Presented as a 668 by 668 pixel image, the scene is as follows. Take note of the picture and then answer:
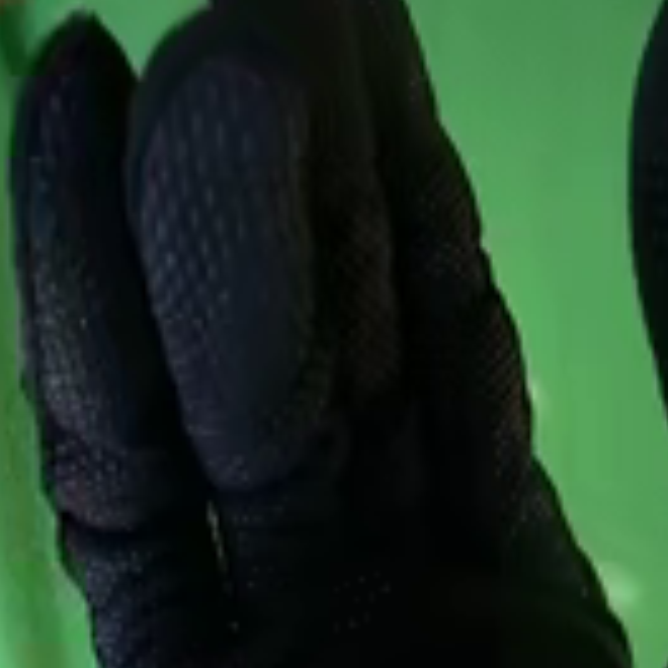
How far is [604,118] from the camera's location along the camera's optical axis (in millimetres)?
689

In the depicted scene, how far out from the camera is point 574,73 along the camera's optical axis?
696mm

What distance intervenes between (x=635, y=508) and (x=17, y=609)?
899mm

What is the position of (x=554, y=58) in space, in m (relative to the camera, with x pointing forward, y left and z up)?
(0.698, -0.265, 0.186)

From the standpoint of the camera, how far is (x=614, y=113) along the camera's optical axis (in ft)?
2.263

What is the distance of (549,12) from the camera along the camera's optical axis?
69.5 cm

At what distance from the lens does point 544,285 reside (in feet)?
2.342

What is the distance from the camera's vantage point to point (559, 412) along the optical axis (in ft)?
2.370

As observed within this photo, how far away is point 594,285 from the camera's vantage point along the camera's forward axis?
27.72 inches

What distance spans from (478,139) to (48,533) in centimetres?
72.9

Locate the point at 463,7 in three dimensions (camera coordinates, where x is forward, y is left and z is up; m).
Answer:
(0.705, -0.156, 0.221)

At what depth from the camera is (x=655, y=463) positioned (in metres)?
0.707

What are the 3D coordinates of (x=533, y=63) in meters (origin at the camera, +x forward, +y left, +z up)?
(0.701, -0.242, 0.183)

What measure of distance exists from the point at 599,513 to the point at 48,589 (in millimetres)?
823

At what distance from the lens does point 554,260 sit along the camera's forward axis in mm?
710
